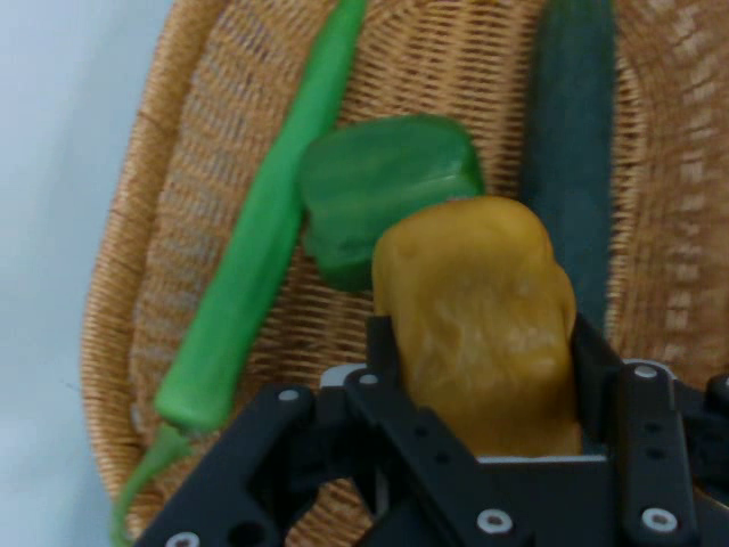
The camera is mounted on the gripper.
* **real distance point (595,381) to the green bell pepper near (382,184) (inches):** 6
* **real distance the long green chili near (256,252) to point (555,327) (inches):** 6
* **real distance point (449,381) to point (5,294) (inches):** 13
